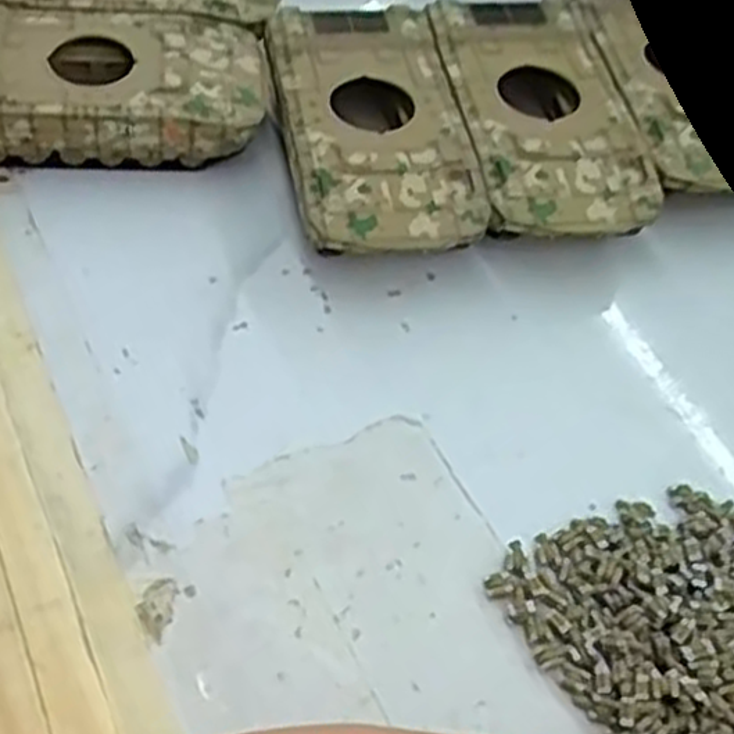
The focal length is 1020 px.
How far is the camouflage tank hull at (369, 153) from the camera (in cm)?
30.3
